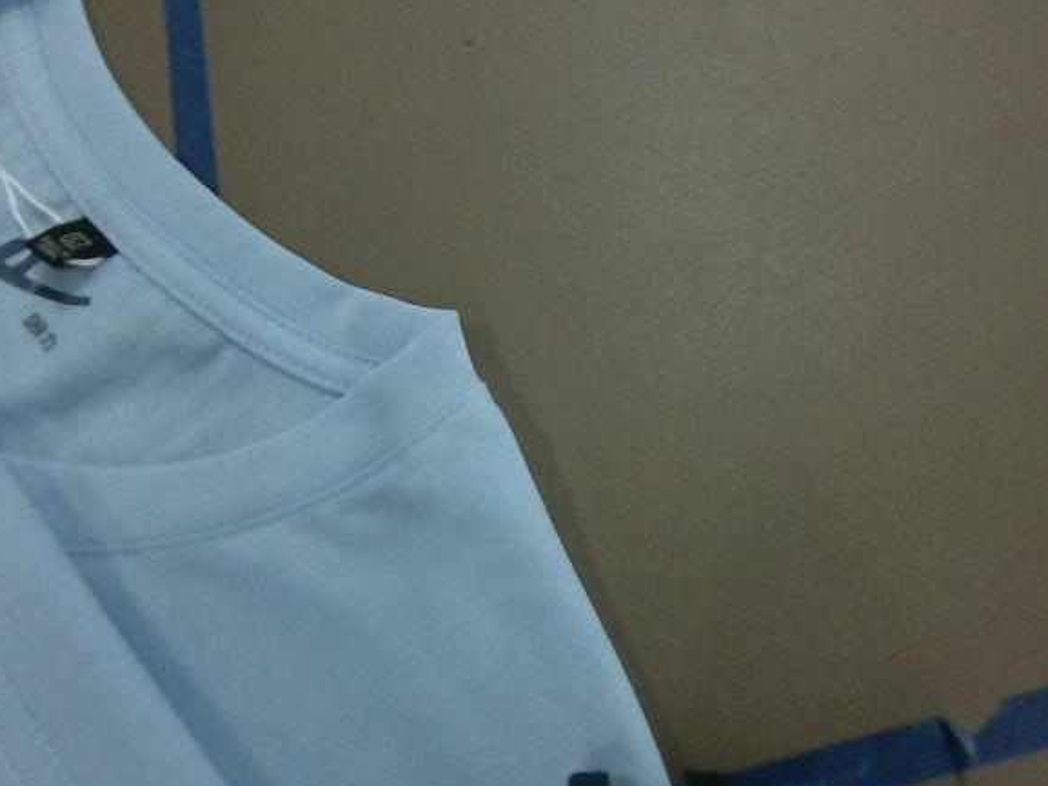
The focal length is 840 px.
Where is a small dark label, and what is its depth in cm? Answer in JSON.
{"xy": [69, 242], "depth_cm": 20.5}
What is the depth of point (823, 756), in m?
0.156
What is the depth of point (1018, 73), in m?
0.208
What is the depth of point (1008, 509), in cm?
16.9
